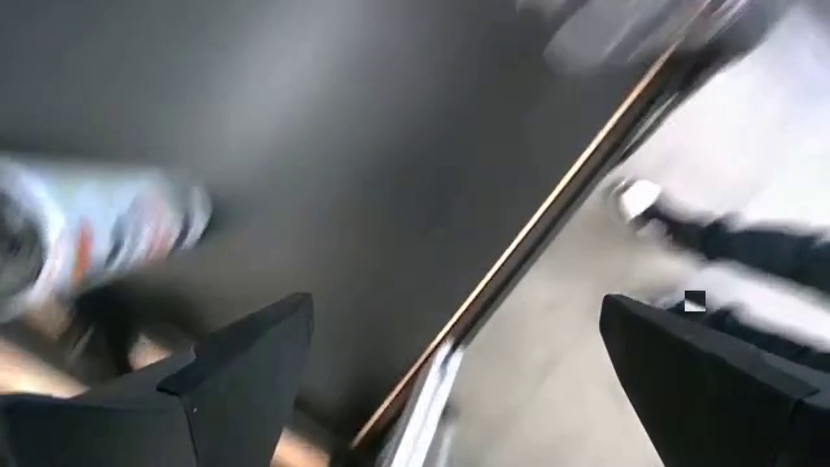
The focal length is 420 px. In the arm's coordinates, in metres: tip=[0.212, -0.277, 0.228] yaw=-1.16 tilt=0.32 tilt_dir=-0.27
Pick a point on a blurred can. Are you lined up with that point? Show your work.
Blurred can: pixel (96, 240)
Spot straight below the gripper: (374, 233)
Offset right in the image ≈ -0.136 m
Offset up in the image ≈ 0.011 m
Image right, in the arm's axes = (cos(yaw), sin(yaw)) = (cos(-1.16), sin(-1.16)) = (0.399, -0.917)
Image up, in the arm's axes = (-sin(yaw), cos(yaw)) = (0.917, 0.399)
Move = offset right × image right + offset up × image up = -0.136 × (0.399, -0.917) + 0.011 × (0.917, 0.399) = (-0.044, 0.129) m
New position = tip + move = (0.212, -0.277) + (-0.044, 0.129) = (0.168, -0.148) m
Distance to move = √((-0.044)² + 0.129²) = 0.136 m
Lined up (within 0.02 m)? 0.136 ≥ 0.02, so no
